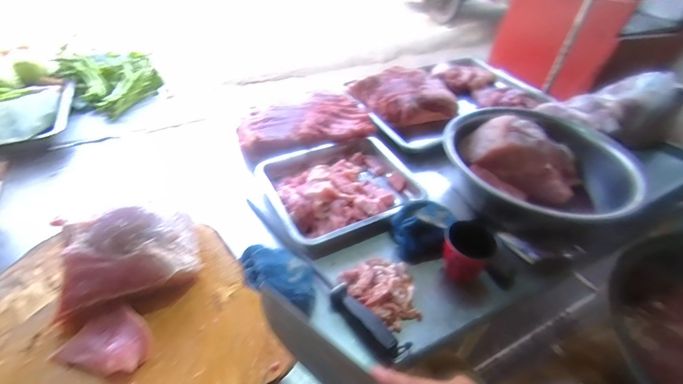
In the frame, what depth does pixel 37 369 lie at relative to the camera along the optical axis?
367mm

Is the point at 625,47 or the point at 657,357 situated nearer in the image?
the point at 657,357

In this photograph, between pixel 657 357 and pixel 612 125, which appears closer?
pixel 657 357

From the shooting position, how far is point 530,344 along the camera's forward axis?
1061 millimetres

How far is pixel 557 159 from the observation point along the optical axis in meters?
0.751

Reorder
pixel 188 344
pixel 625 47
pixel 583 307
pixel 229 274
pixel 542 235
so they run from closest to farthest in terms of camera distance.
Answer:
1. pixel 188 344
2. pixel 229 274
3. pixel 542 235
4. pixel 583 307
5. pixel 625 47

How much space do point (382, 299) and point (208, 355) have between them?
26.8 cm

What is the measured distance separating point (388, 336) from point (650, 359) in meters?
0.642

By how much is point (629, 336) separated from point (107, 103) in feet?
4.451

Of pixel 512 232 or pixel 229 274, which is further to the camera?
pixel 512 232

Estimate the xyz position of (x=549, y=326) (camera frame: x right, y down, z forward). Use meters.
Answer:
(0.679, 0.440, 1.130)

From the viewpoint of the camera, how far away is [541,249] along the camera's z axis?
2.154 ft

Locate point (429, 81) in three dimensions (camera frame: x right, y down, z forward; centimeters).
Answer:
(27.7, -34.8, 109.0)

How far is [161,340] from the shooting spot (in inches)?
15.74

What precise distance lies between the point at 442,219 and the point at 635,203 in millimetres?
323

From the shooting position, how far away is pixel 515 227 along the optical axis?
2.209 feet

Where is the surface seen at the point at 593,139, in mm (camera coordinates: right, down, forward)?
(580, -122, 798)

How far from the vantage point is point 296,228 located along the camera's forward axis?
0.645 metres

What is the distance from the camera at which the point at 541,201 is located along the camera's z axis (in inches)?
29.59

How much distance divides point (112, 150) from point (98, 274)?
512 millimetres

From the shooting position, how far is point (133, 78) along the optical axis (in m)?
0.963

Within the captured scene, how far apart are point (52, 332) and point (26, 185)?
487mm

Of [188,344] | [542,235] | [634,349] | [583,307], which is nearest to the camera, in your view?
[188,344]
